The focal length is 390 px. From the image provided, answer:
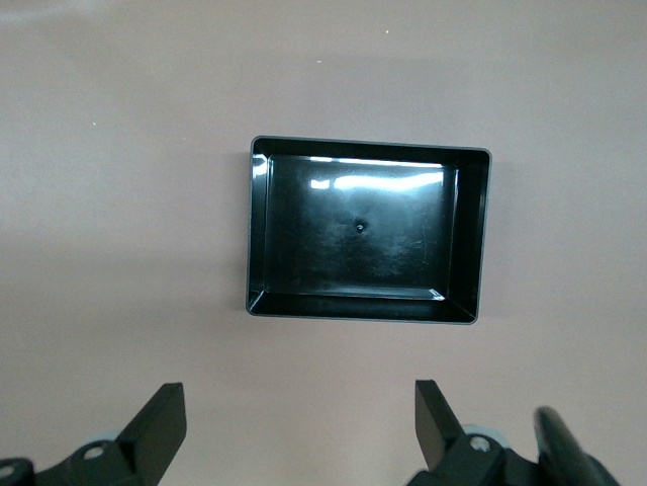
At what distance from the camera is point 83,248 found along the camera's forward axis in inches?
24.39

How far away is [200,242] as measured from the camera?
24.51 inches

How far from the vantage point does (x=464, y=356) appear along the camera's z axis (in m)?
0.645

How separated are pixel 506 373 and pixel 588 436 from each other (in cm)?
18.5

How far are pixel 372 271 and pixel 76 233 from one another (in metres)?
0.476

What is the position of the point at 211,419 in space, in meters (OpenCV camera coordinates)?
(-0.191, 0.293, 0.651)

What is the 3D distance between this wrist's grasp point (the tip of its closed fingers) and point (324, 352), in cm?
49.4

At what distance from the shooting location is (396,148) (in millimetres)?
534

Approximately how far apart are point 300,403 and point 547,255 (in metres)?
0.471

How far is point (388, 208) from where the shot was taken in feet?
2.033

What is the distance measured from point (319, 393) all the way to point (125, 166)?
47.9 cm

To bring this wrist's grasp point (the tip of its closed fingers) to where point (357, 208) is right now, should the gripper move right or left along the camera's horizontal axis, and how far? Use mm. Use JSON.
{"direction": "right", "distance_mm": 60}

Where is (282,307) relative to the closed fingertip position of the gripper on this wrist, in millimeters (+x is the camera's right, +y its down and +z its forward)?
(-52, 31, 405)

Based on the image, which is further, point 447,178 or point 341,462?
point 341,462

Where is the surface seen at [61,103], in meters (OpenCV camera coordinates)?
(-0.408, -0.217, 0.597)

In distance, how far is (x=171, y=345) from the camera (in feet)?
2.096

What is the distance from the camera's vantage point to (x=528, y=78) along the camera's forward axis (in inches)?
23.65

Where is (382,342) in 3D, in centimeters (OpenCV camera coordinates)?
(9.3, 16.1, 64.3)

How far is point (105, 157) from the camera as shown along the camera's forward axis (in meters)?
0.606

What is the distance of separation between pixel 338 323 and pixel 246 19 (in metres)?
0.492

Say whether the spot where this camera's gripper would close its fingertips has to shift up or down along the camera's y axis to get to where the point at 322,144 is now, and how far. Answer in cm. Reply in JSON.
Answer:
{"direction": "up", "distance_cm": 19.5}

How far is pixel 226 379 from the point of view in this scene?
645 mm

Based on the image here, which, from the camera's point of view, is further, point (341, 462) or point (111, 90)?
point (341, 462)

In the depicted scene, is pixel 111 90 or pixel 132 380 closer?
pixel 111 90

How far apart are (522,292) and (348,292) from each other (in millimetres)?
284
